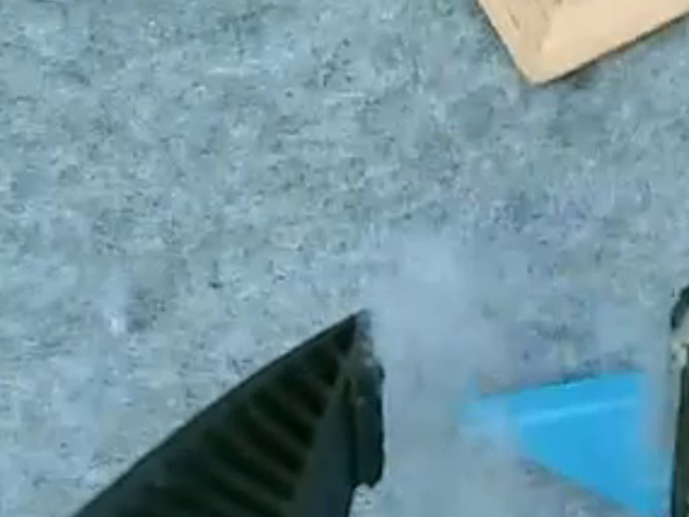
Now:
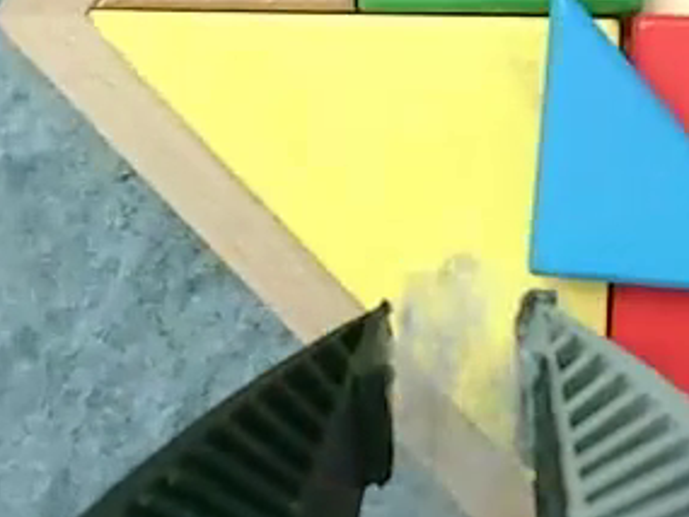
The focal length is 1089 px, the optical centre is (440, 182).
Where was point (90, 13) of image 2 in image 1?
out of view
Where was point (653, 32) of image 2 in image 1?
out of view
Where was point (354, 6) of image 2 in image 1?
out of view
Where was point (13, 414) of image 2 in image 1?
out of view
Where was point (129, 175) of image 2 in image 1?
out of view
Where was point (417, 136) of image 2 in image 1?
out of view
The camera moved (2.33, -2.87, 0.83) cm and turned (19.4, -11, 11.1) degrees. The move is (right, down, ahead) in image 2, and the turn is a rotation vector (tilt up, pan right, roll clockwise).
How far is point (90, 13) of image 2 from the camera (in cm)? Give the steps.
Same point in image 1: out of view, so can't triangulate
Estimated depth ≈ 14.3 cm
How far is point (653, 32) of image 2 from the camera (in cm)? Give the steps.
Same point in image 1: out of view, so can't triangulate
Estimated depth ≈ 13.2 cm
